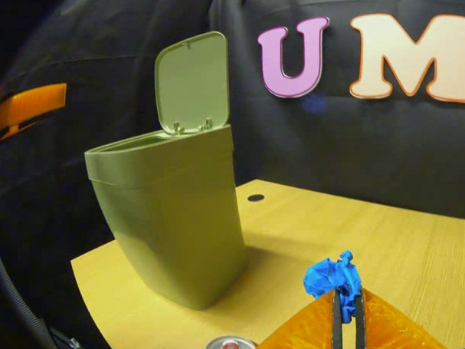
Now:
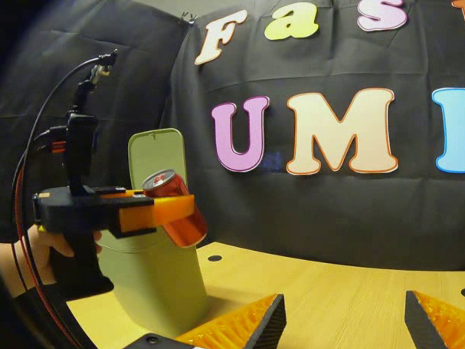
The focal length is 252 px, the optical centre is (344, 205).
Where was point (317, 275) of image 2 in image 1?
[380, 220]
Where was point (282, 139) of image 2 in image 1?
[344, 61]
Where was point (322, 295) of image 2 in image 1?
[389, 244]
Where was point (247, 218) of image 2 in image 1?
[298, 151]
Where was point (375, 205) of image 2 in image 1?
[455, 141]
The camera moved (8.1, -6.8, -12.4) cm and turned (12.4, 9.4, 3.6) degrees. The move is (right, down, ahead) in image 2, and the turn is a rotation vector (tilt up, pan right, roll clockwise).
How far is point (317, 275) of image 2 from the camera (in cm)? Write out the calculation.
In image 1: (380, 220)
Lens distortion: too large to triangulate
Estimated depth: about 77.3 cm
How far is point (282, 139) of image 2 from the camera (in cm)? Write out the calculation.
In image 1: (344, 61)
Lens distortion: too large to triangulate
Estimated depth: about 83.1 cm
